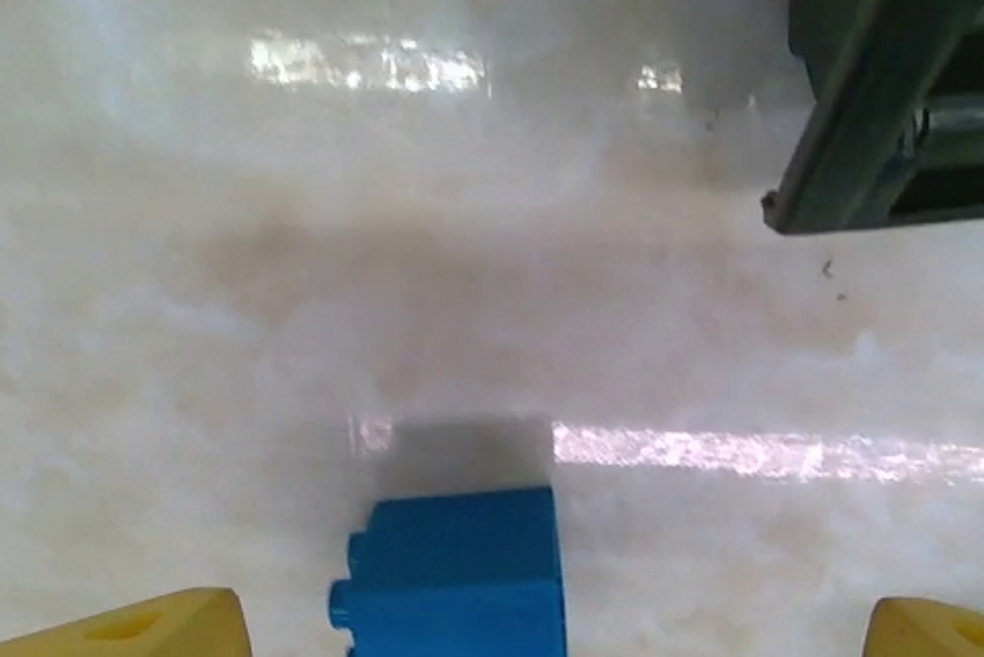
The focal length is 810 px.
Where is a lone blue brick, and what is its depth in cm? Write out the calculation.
Location: (459, 604)
Opposite edges: (330, 616), (562, 598)
Apparent size = √((562 - 330)² + (616 - 598)²) = 233 px
Physical size ≈ 4.3 cm
Depth = focal length · physical size / apparent size = 810 · 4.3 / 233 = 14.9 cm
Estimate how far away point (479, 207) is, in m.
0.150
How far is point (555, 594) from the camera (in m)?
0.144
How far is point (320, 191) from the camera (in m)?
0.149
